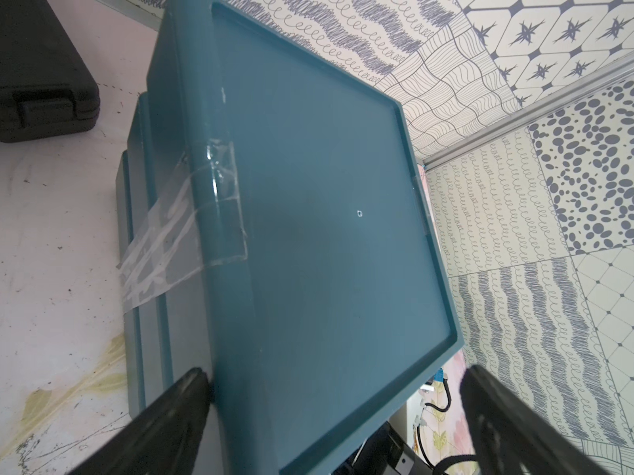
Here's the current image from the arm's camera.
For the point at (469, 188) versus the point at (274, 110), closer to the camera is the point at (274, 110).
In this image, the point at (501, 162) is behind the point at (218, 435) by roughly 59.0 cm.
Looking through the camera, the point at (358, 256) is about 15.5 cm away.
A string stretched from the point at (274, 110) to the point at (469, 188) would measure 76.8 cm.
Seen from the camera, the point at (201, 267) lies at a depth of 10.0 cm.
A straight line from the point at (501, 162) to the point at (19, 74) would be 86.2 cm long.
